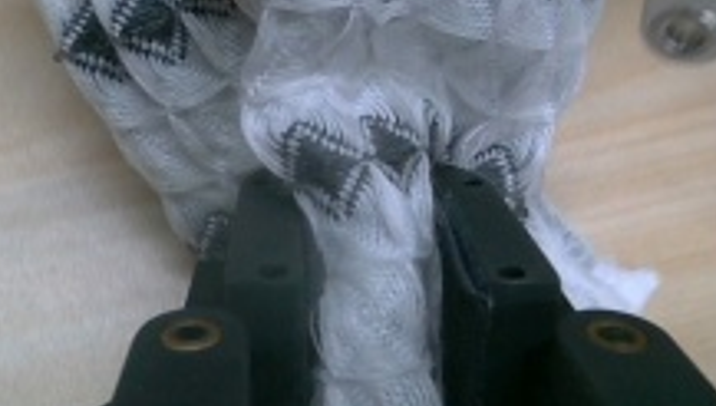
What is the depth value of the point at <318, 397> (centimetres)? Just the number.
8.0

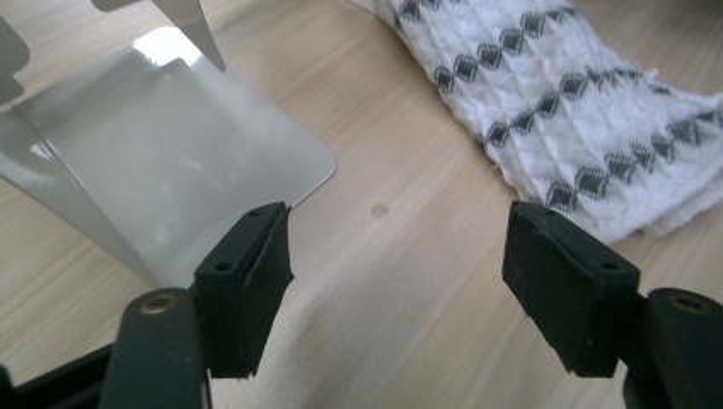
What is the depth value of the towel seen at <563, 109> (centimetres)? Just the number.
14.5

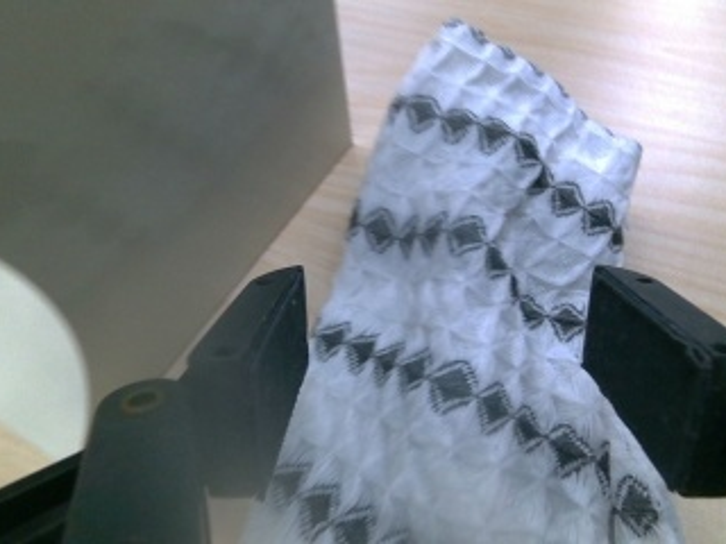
What is the depth value of the point at <566, 162> (centimetres)? Just the number.
14.1

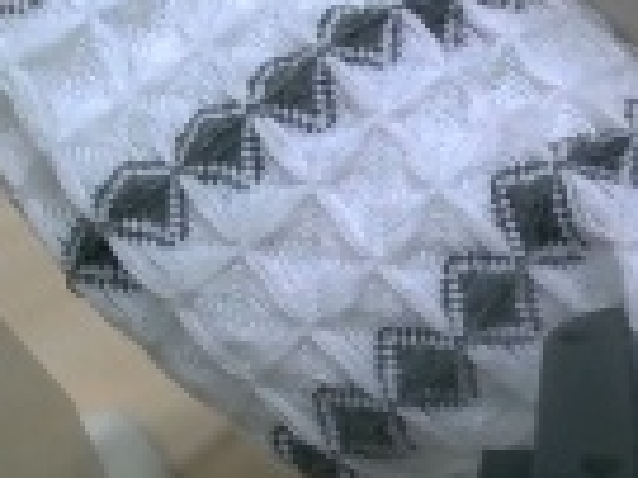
What is the depth value of the white waffle-weave cloth seen at <366, 168> (centimetres)? Just the number.
10.8

